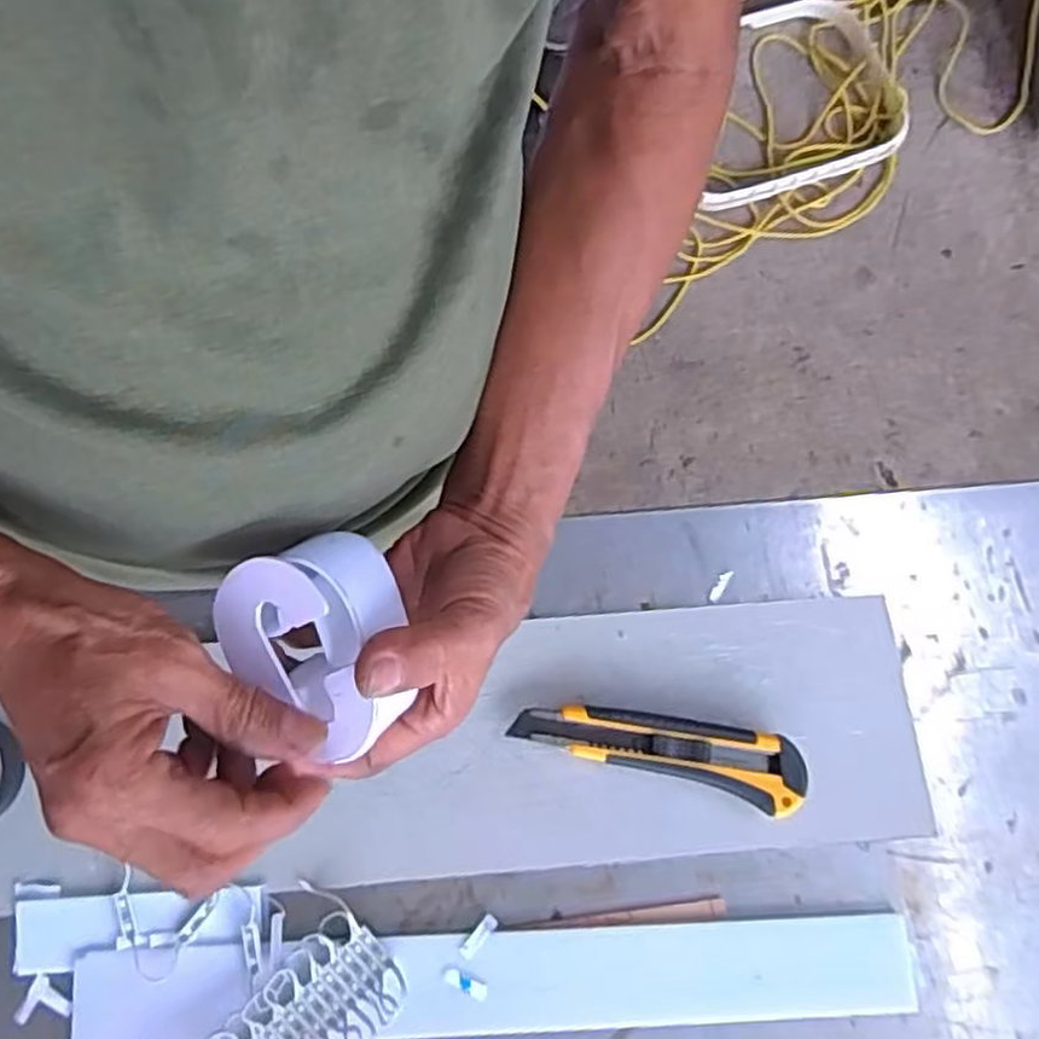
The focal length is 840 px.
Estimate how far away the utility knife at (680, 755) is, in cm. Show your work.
Edge pixels: (519, 714), (804, 801)
True span parallel to the image plane ~ 16.9 cm
Apparent span = sqrt((804 - 519)**2 + (801 - 714)**2) = 298 px
Depth = focal length * true span / apparent span = 840 * 16.9 / 298 = 47.6 cm
